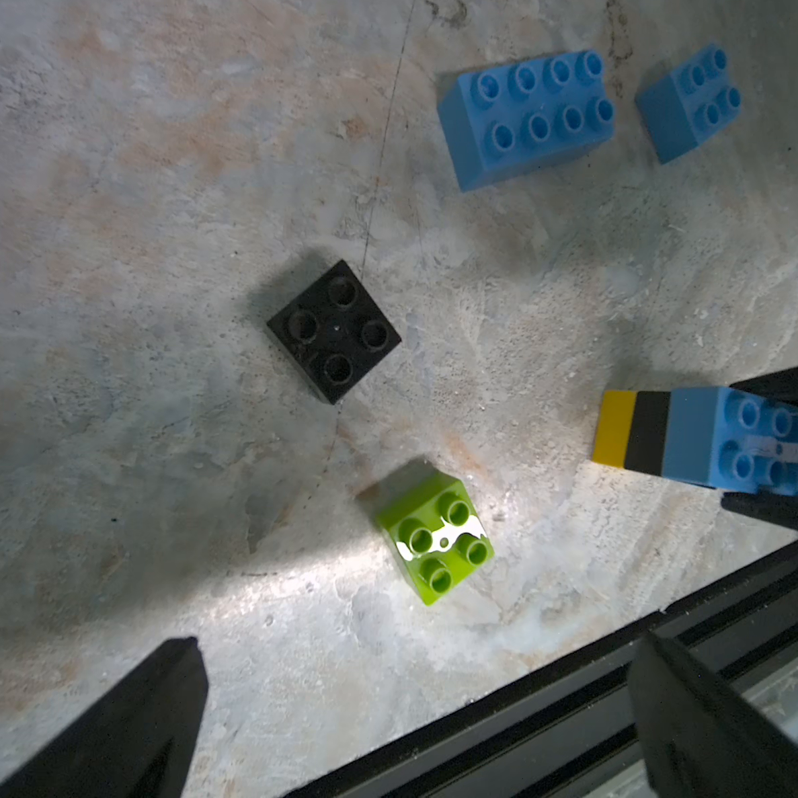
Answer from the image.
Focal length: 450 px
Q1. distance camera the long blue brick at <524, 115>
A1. Measured from the camera, the long blue brick at <524, 115> is 167 mm away.

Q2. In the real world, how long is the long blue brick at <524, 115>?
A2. Measured end to end, the long blue brick at <524, 115> is approximately 66 mm.

